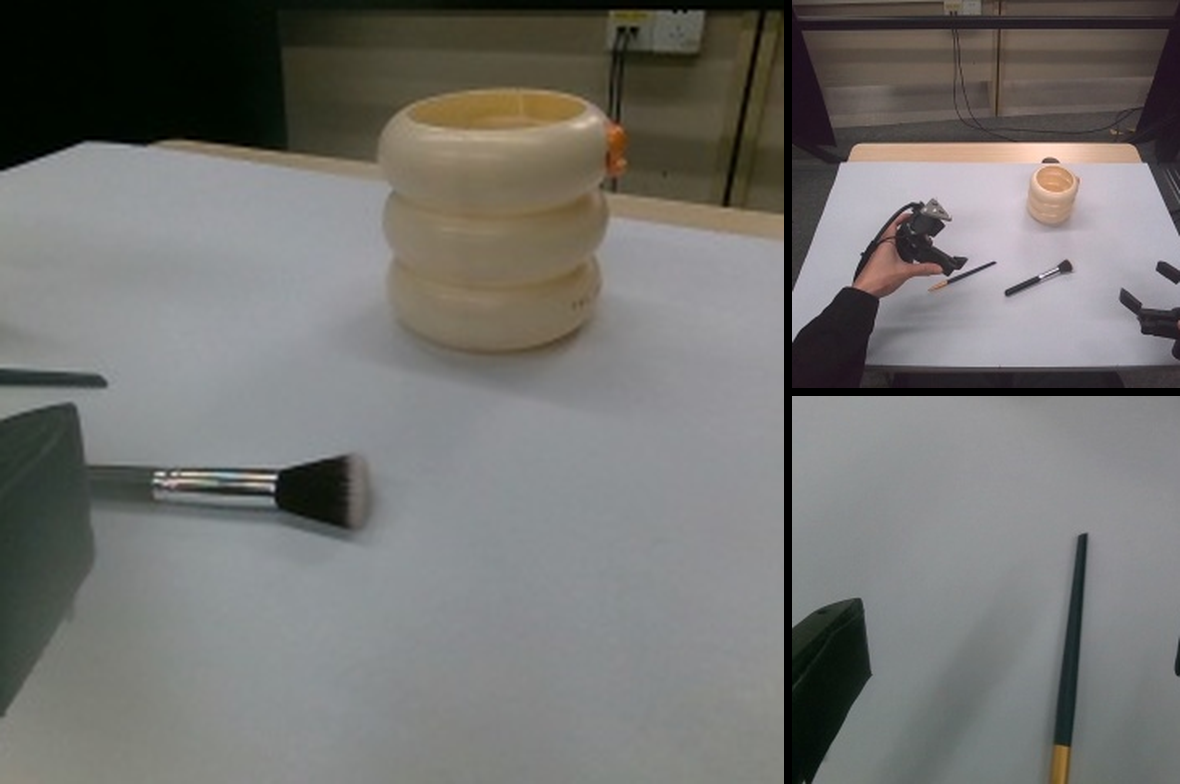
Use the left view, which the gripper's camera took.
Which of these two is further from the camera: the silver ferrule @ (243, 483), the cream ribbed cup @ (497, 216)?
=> The cream ribbed cup.
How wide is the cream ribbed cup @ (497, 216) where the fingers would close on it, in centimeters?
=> 9.8 centimeters.
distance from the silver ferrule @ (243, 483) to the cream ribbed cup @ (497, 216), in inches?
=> 5.7 inches.
